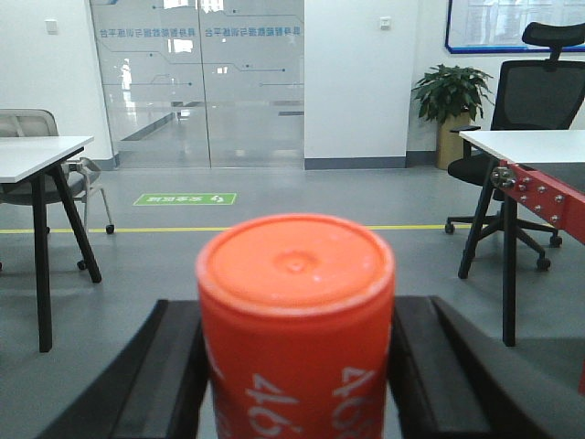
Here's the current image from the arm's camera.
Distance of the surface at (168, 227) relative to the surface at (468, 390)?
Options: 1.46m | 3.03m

3.03m

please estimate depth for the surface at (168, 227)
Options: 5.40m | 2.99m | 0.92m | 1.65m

2.99m

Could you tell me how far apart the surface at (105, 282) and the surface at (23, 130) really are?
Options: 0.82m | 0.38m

0.82m

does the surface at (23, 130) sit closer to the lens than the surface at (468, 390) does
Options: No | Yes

No

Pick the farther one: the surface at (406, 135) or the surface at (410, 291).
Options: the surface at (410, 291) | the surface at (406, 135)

the surface at (406, 135)

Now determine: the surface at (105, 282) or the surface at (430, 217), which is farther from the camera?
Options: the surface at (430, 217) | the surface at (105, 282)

the surface at (430, 217)

